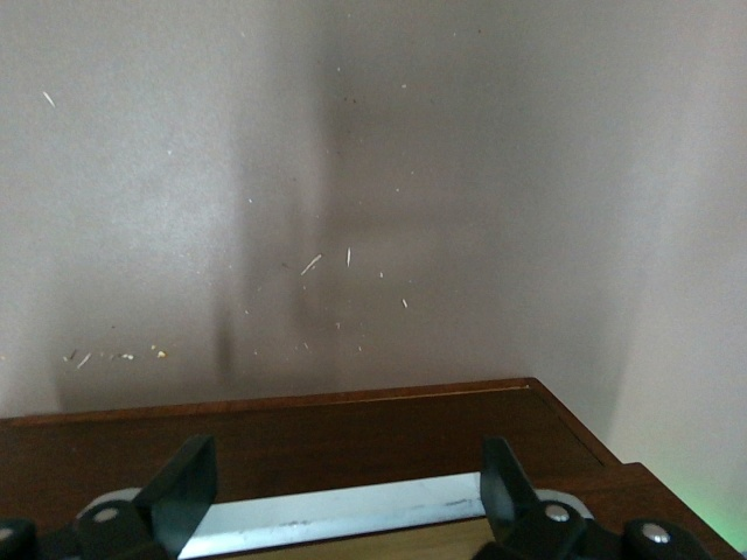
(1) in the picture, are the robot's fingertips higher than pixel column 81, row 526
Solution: Yes.
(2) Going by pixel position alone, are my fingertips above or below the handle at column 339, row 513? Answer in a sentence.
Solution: In the shot, the fingertips are above the handle at column 339, row 513.
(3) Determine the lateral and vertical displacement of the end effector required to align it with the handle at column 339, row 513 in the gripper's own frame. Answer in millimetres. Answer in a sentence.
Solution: It's 4 millimetres to the left and 27 millimetres down in the gripper's frame.
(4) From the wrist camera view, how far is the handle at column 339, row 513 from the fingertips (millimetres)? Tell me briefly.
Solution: approx 29 millimetres
